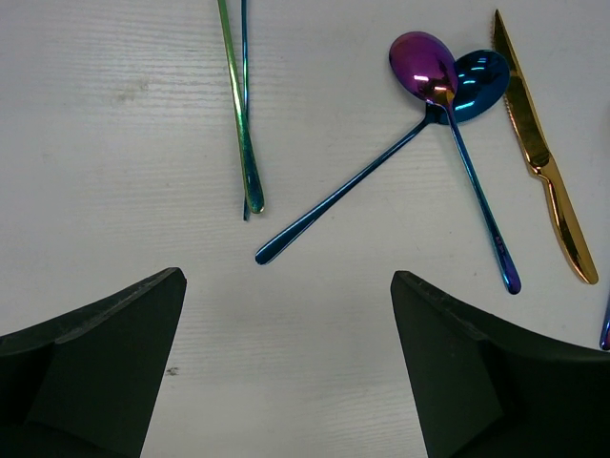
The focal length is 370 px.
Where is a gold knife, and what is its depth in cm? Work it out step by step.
Pixel: (545, 164)
Edge pixels: (493, 33), (585, 282)
Span in pixels = √((585 - 493)² + (282 - 33)²) = 265 px
Real span ≈ 20.2 cm
Depth = focal length · real span / span in pixels = 370 · 20.2 / 265 = 28.2 cm
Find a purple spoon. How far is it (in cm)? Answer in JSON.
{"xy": [424, 59], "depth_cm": 23.7}
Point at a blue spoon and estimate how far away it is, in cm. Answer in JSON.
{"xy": [479, 76], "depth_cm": 23.6}
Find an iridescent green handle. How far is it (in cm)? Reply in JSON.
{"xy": [240, 123], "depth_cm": 23.9}
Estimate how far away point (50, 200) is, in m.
0.23
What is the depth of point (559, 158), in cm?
27.6
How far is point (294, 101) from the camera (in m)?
0.25
